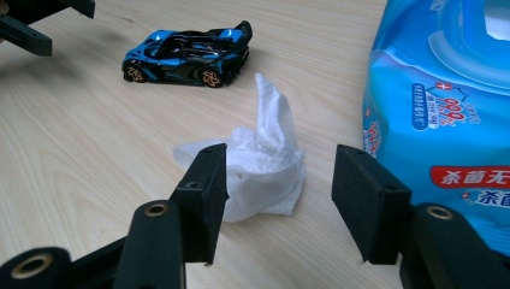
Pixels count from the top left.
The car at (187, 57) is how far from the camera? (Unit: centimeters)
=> 24.8 centimeters
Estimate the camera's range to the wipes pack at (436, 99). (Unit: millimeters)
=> 122 millimeters
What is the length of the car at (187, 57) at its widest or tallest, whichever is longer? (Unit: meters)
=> 0.135 meters
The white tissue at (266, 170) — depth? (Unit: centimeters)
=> 12.0 centimeters
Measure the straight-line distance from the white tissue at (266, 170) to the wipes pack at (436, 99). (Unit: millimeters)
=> 86 millimeters
